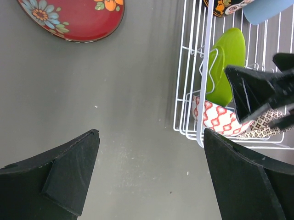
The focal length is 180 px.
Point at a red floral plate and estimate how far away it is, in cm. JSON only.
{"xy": [74, 19], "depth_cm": 27.9}
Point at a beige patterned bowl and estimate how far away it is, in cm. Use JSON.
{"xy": [266, 126], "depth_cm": 37.2}
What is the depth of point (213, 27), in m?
0.420
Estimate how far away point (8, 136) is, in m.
0.258
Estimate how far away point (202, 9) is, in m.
0.405
